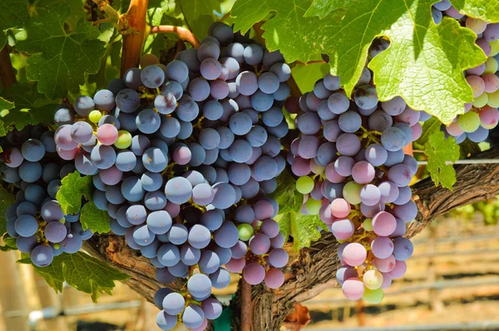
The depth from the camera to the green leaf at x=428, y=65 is 0.505 m.
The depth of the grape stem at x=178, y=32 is 0.589 m.
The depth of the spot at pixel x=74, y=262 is 0.612 m.
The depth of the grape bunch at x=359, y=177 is 0.536 m.
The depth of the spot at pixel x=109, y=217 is 0.560 m.
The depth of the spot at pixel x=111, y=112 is 0.544 m.
